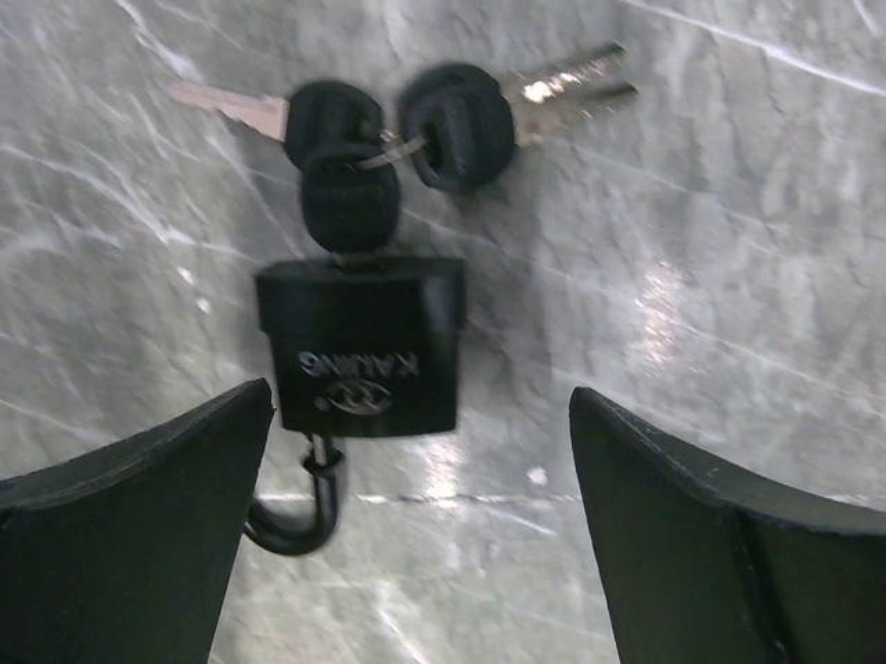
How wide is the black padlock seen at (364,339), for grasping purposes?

0.050 m

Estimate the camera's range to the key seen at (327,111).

0.147 m

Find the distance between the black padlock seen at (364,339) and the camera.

0.141 m

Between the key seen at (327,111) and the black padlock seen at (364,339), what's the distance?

0.064 m

